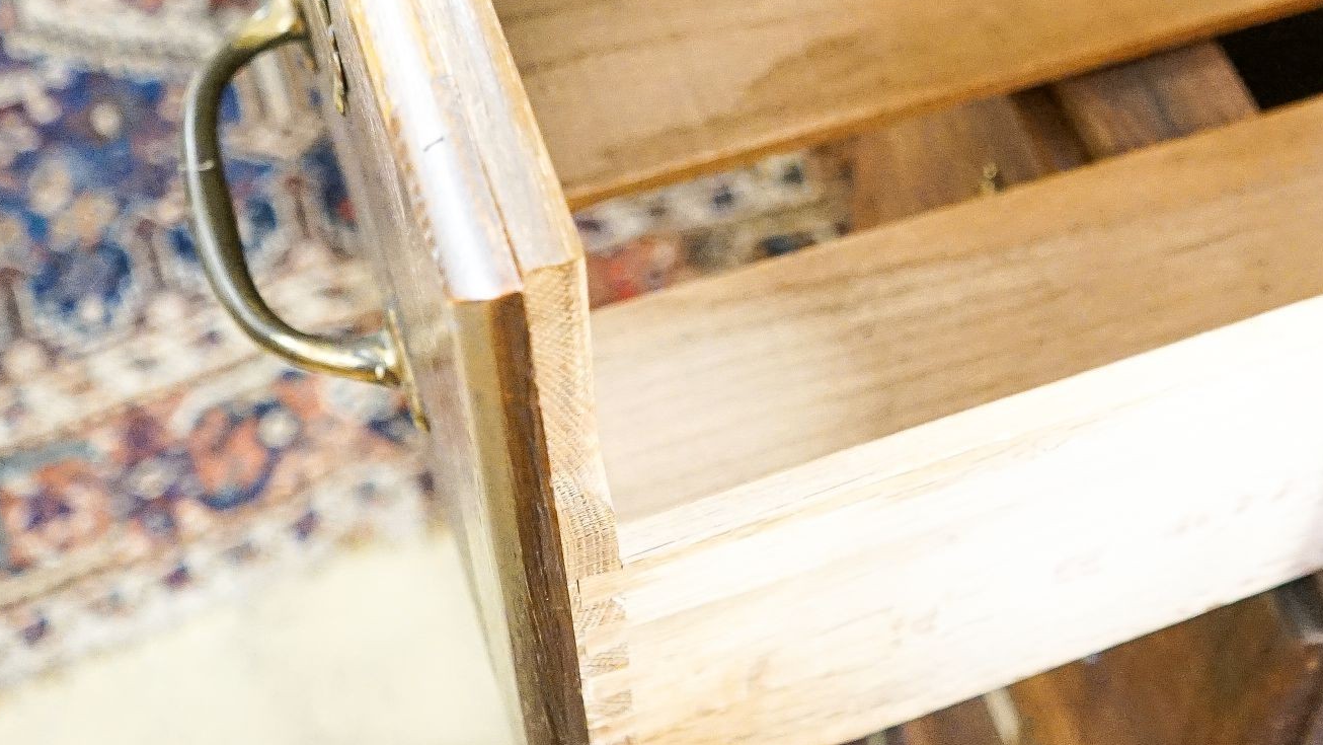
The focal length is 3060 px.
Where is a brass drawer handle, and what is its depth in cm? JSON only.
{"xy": [224, 214], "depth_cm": 76.4}
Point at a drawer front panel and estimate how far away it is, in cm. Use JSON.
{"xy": [382, 7], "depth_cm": 54.9}
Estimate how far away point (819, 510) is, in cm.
63.5
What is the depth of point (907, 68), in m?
0.88
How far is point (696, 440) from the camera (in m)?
0.74
